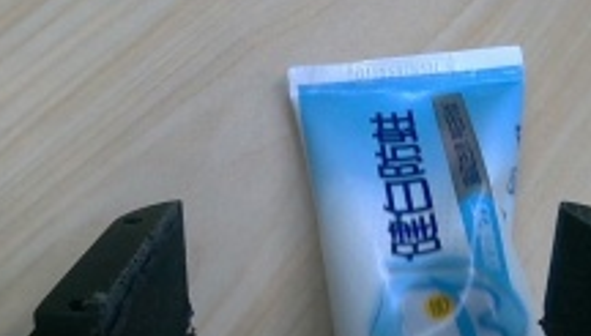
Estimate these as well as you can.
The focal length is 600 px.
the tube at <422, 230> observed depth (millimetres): 121
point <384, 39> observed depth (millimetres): 168
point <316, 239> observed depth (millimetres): 143
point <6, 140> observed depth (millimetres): 151
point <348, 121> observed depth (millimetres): 142
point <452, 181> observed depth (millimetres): 127
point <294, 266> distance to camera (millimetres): 140
